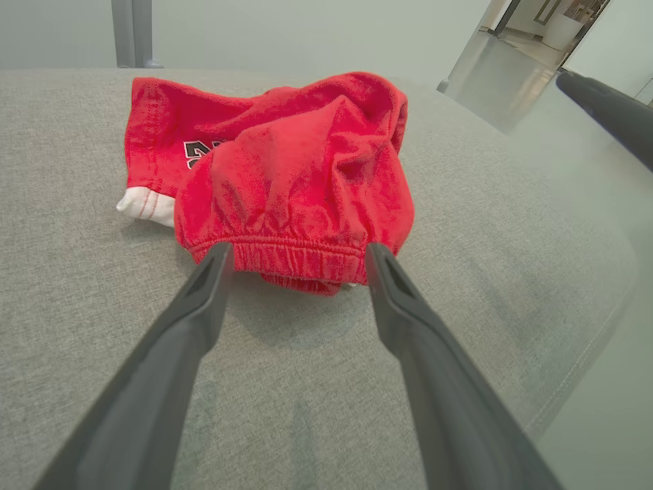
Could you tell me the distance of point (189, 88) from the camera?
22.1 cm

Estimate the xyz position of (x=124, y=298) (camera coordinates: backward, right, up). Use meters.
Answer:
(-0.167, -0.107, -0.029)

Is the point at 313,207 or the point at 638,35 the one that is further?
the point at 638,35

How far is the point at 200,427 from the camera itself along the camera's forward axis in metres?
0.150

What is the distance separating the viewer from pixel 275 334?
7.45 inches

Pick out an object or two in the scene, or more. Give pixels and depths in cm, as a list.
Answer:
- garment (290,171): 15.4 cm

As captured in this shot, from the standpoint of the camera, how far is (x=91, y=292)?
16.2 cm

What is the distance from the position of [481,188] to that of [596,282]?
0.146 m

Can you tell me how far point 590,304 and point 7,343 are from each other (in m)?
0.445

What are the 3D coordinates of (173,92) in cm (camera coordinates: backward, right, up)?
(-22.1, -10.7, 10.8)

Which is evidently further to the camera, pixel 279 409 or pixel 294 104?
pixel 294 104

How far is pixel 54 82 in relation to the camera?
0.902 feet

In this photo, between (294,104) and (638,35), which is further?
(638,35)

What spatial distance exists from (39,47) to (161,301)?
1.951 ft

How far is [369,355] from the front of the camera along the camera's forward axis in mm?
206

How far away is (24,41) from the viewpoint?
0.452 m

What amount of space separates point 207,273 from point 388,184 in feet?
0.396

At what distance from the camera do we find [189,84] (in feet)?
1.126
